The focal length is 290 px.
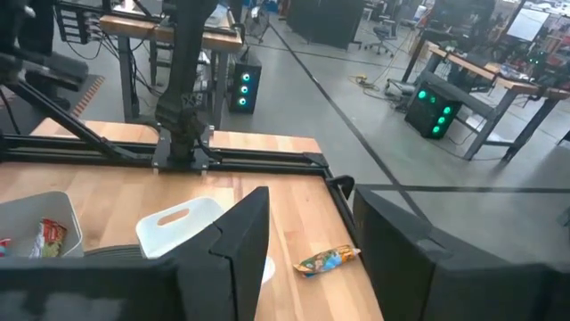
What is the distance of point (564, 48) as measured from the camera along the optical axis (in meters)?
2.782

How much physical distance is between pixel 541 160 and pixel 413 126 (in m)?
1.599

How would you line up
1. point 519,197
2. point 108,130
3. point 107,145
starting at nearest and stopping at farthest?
1. point 107,145
2. point 108,130
3. point 519,197

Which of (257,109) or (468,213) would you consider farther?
(257,109)

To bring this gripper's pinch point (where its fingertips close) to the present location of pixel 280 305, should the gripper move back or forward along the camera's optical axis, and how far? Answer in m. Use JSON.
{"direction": "forward", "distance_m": 0.359}

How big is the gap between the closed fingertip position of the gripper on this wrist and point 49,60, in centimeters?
35.2

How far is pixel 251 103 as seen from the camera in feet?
9.621

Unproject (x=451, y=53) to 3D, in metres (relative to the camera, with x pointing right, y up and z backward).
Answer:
(1.931, 1.217, -3.309)

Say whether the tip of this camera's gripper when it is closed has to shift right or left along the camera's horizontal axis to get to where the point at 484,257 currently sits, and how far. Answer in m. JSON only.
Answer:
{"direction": "right", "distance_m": 0.031}

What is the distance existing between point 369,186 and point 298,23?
452.0 centimetres

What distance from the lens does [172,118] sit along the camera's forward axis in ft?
1.979

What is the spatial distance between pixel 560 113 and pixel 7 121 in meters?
6.613

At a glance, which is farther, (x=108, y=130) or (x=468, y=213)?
(x=468, y=213)

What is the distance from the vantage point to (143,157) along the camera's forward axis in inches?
26.21

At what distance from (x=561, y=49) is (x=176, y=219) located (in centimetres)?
387.3

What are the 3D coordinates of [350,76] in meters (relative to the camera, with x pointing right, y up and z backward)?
(1.118, 1.406, -4.888)

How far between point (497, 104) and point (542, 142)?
174.0cm

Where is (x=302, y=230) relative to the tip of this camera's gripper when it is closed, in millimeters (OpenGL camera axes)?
(27, -134, -504)

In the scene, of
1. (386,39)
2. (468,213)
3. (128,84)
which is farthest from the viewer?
(386,39)

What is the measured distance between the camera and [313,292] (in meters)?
0.500

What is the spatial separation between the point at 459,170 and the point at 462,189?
357mm

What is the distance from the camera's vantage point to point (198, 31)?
548 millimetres

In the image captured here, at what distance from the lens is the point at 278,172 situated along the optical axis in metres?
0.757

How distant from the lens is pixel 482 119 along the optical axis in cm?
324.1

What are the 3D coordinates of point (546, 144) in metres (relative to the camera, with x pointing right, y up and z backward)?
(3.647, 0.207, -3.966)

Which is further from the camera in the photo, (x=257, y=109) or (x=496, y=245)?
(x=257, y=109)

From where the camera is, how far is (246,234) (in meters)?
0.071
